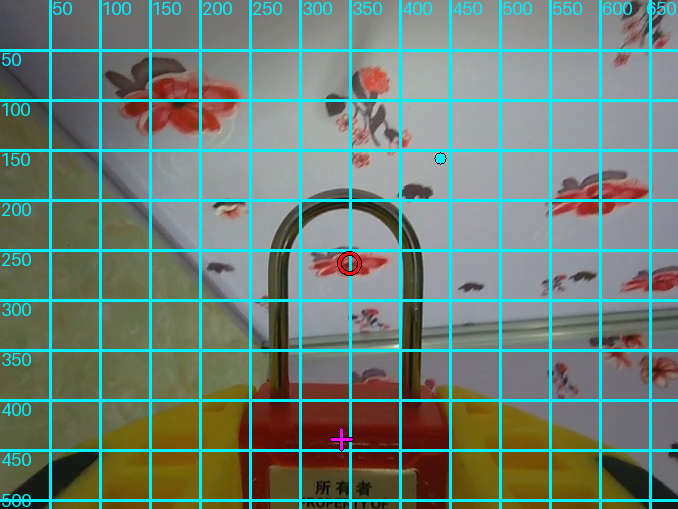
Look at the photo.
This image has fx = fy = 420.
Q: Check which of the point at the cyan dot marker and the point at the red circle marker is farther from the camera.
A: The point at the red circle marker
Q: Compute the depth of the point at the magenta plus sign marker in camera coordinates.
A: Around 0.074 m
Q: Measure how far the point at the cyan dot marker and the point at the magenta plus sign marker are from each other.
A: Around 0.426 m
